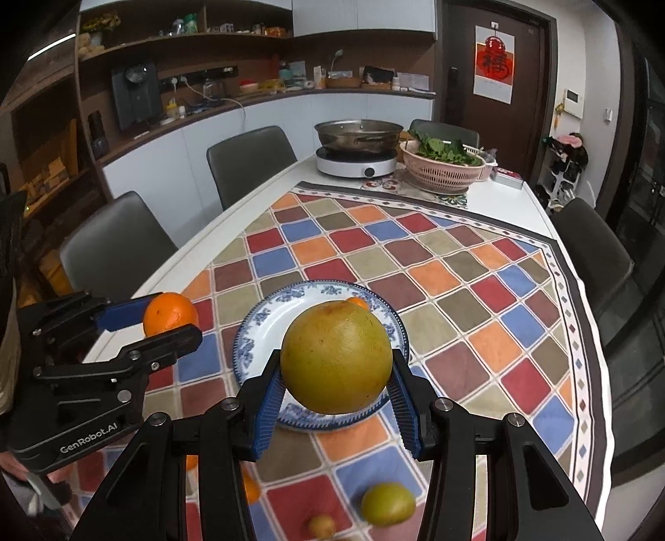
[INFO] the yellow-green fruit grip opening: 0.04 metres.
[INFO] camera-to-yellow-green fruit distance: 0.08 metres.
